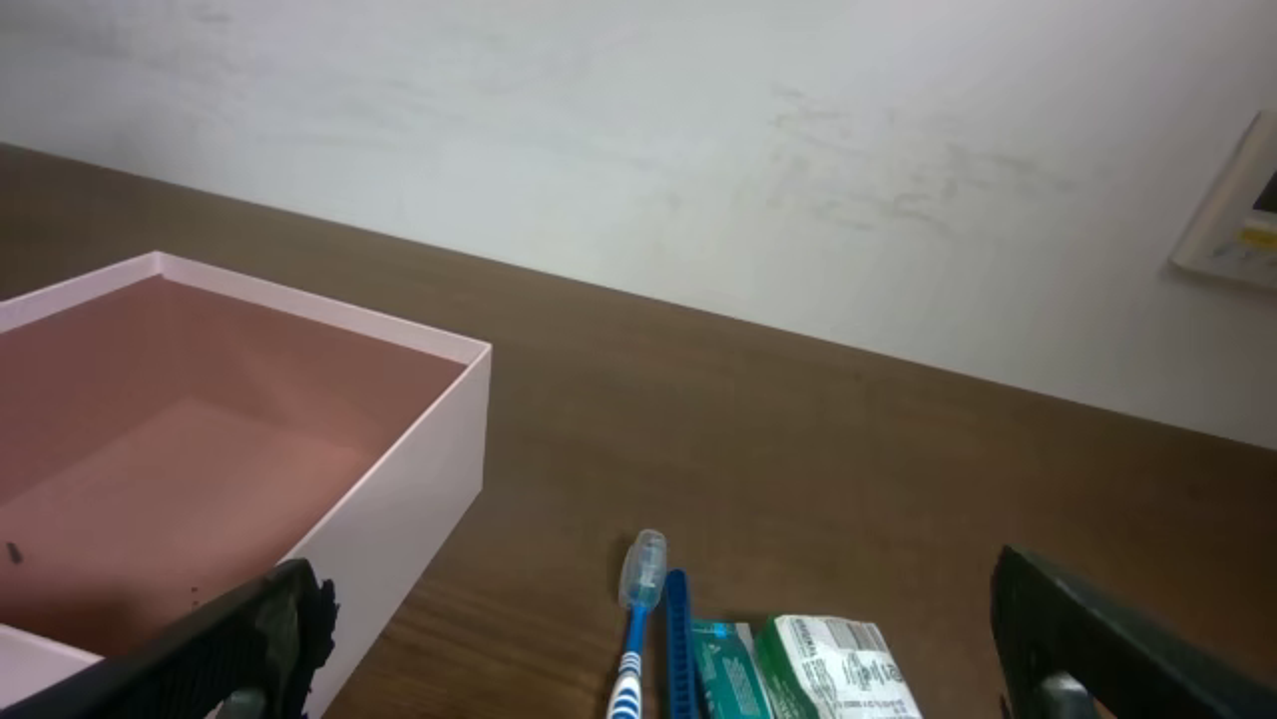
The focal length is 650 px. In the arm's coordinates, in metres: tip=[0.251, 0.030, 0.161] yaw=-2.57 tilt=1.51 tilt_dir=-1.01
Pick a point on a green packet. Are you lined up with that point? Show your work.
Green packet: at (721, 640)
Where the gripper would land if lowered straight down: below the image
Gap right in the image ~ 0.070 m
Gap up in the image ~ 0.131 m
Image right, in the arm's axes = (cos(yaw), sin(yaw)) = (cos(-2.57), sin(-2.57)) = (-0.841, -0.541)
Image up, in the arm's axes = (-sin(yaw), cos(yaw)) = (0.541, -0.841)
Move = gap right * image right + gap up * image up = 0.070 * (-0.841, -0.541) + 0.131 * (0.541, -0.841) = (0.012, -0.148) m
New position = tip + move = (0.251, 0.030) + (0.012, -0.148) = (0.263, -0.118) m
Distance to move = sqrt(0.012**2 + (-0.148)**2) = 0.148 m
Lined up (within 0.02 m)? 0.148 >= 0.02, so no
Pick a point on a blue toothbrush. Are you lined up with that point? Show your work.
Blue toothbrush: at (645, 558)
Where the gripper would land if lowered straight down: below the image
Gap right in the image ~ 0.033 m
Gap up in the image ~ 0.163 m
Image right, in the arm's axes = (cos(yaw), sin(yaw)) = (cos(-2.57), sin(-2.57)) = (-0.841, -0.541)
Image up, in the arm's axes = (-sin(yaw), cos(yaw)) = (0.541, -0.841)
Move = gap right * image right + gap up * image up = 0.033 * (-0.841, -0.541) + 0.163 * (0.541, -0.841) = (0.060, -0.155) m
New position = tip + move = (0.251, 0.030) + (0.060, -0.155) = (0.311, -0.125) m
Distance to move = sqrt(0.060**2 + (-0.155)**2) = 0.166 m
Lined up (within 0.02 m)? 0.166 >= 0.02, so no
